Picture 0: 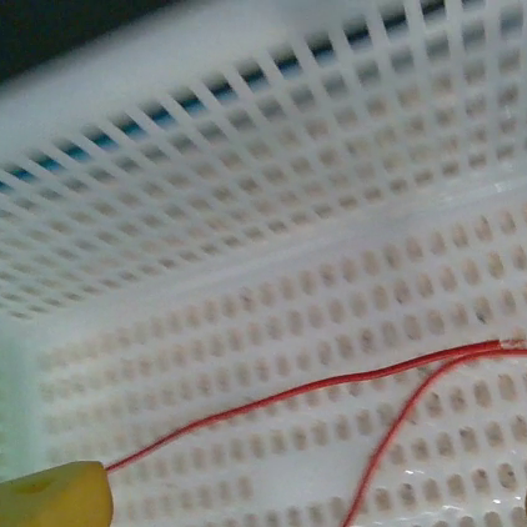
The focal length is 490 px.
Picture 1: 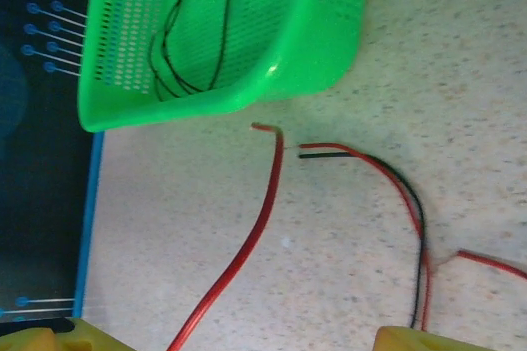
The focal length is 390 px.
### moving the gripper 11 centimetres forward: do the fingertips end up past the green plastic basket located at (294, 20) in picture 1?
No

